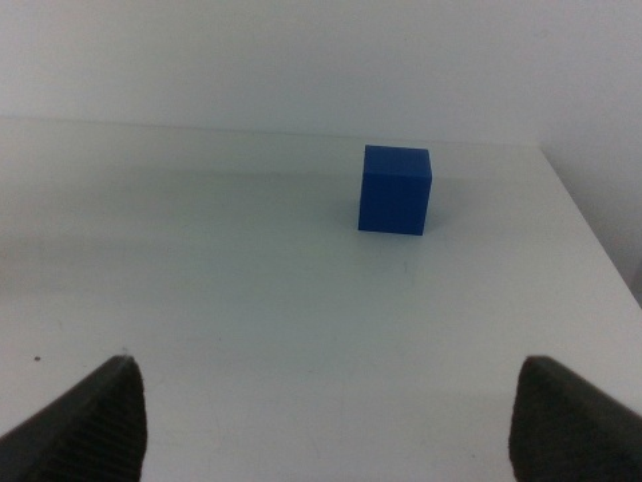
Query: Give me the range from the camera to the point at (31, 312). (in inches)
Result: 14.7
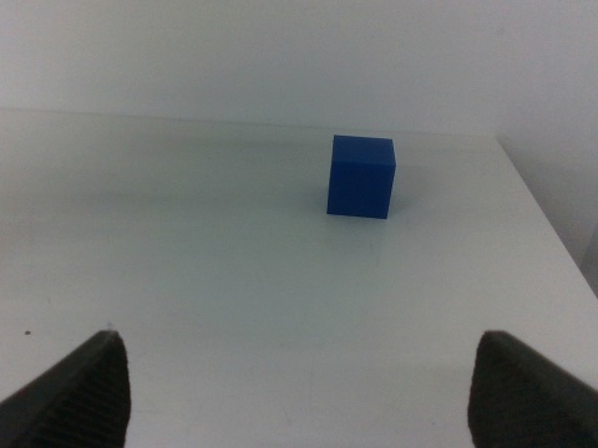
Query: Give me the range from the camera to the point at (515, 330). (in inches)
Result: 14.6
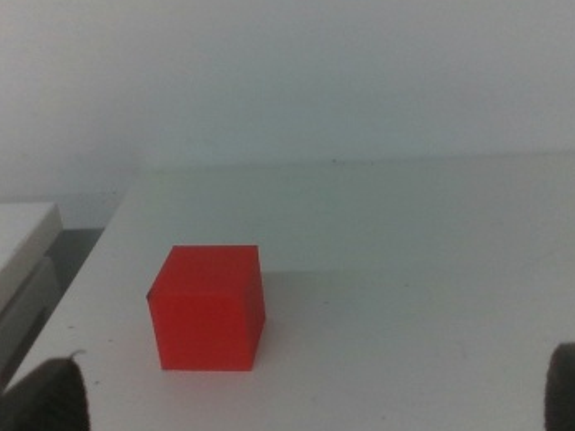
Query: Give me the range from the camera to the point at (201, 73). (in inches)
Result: 25.0
